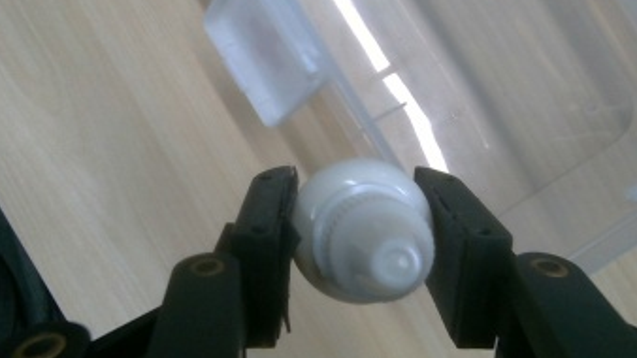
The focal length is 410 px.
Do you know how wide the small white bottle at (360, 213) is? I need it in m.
0.026 m
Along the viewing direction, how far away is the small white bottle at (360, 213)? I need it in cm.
Somewhere near 7.9 cm.
